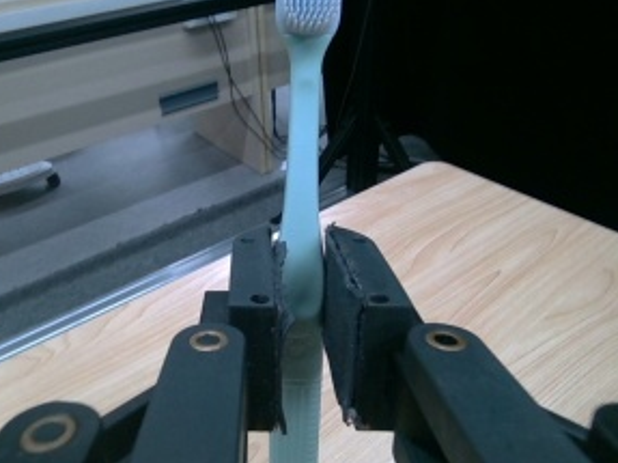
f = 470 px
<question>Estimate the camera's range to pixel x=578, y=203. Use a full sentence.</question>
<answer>The depth of pixel x=578, y=203 is 1276 mm.</answer>
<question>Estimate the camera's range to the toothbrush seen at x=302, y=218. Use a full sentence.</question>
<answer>The depth of the toothbrush seen at x=302, y=218 is 103 mm.</answer>
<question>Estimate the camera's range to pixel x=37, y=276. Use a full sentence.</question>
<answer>The depth of pixel x=37, y=276 is 1345 mm.</answer>
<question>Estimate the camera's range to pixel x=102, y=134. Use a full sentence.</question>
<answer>The depth of pixel x=102, y=134 is 1361 mm.</answer>
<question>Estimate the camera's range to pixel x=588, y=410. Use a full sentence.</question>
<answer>The depth of pixel x=588, y=410 is 331 mm.</answer>
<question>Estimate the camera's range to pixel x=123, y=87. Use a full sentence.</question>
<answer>The depth of pixel x=123, y=87 is 1335 mm.</answer>
